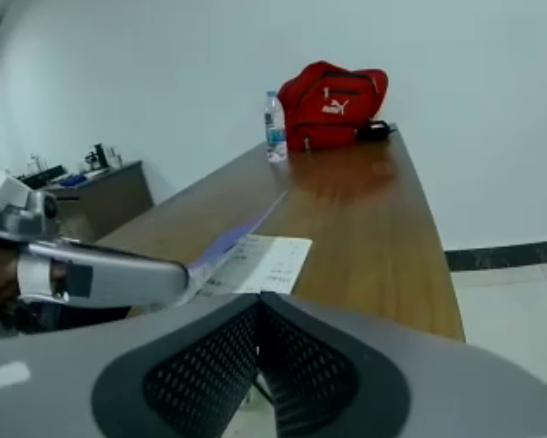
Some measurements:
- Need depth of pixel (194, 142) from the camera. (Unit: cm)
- Roughly 130.7 centimetres.
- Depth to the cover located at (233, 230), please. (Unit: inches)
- Approximately 16.8 inches.
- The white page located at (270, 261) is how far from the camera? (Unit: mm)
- Roughly 331 millimetres from the viewpoint.
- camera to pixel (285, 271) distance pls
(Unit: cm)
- 30.6 centimetres.
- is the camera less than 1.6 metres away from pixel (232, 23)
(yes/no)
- Yes.
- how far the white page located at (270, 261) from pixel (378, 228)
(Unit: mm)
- approx 150 millimetres
